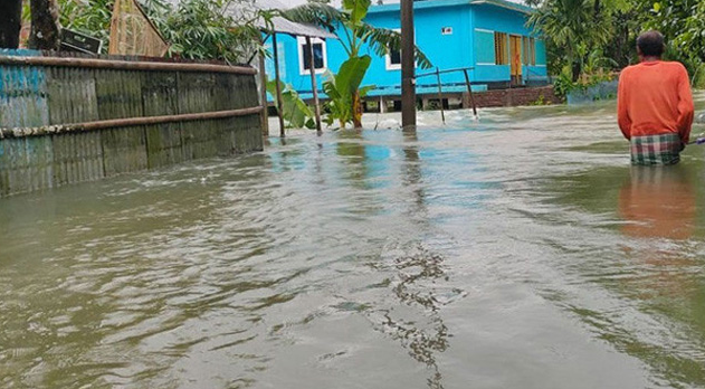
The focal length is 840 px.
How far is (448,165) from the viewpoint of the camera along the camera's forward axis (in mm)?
9664

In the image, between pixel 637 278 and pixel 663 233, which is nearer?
pixel 637 278

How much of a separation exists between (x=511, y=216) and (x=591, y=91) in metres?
26.4

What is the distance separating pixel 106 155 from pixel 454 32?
72.3 feet

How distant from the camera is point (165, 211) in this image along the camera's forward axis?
6.84m

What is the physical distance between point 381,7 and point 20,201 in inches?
931

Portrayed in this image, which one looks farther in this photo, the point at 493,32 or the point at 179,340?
the point at 493,32

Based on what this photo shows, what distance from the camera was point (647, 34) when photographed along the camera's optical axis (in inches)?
318

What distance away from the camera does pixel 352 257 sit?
4.60 metres

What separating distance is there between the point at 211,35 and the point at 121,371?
455 inches

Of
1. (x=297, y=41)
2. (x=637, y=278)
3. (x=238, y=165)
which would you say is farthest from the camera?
(x=297, y=41)

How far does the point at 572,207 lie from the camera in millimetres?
6039

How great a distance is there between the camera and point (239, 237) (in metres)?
5.45

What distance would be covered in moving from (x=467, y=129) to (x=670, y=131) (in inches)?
380

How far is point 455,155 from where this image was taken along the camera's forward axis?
11036 millimetres

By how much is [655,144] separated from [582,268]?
185 inches

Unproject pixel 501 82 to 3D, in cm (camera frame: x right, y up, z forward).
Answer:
(596, 450, 3346)

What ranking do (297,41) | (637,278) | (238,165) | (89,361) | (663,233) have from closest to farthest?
(89,361) → (637,278) → (663,233) → (238,165) → (297,41)

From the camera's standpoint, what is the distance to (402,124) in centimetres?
1938

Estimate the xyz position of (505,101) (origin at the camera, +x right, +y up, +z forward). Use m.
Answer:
(5.66, 3.45, 30.88)

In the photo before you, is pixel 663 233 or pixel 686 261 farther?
pixel 663 233

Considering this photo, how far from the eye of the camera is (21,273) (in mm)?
4573

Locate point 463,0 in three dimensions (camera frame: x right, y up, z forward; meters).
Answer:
(3.91, 6.86, 29.57)
